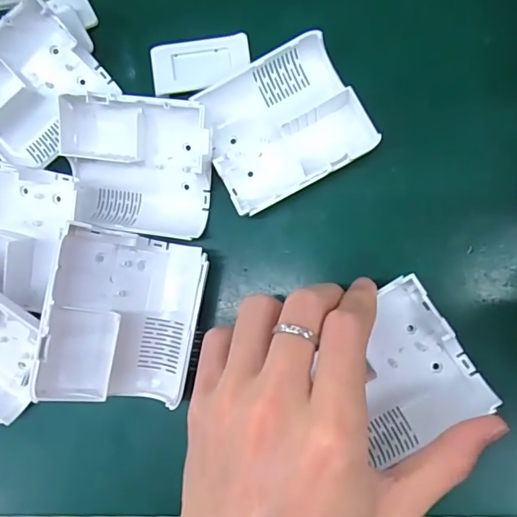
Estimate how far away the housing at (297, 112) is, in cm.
24.4
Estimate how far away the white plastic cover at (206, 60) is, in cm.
26.0
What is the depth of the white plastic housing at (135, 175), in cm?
24.7
